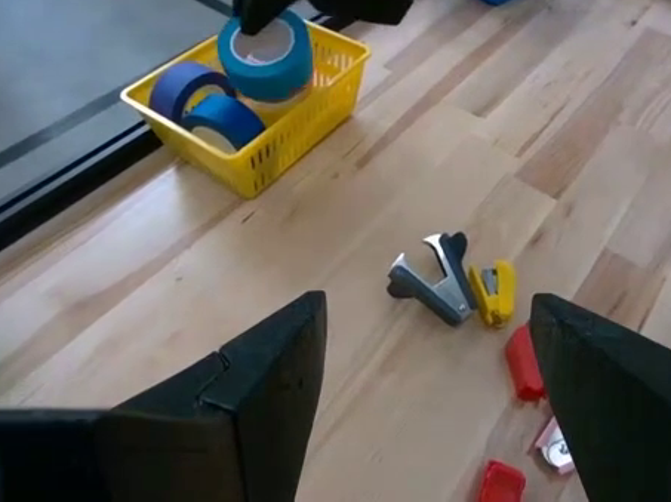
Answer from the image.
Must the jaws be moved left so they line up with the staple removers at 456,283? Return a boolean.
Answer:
false
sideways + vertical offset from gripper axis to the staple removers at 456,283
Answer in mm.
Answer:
right: 32 millimeters, down: 70 millimeters
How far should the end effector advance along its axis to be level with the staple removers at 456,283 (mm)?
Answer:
171 millimeters
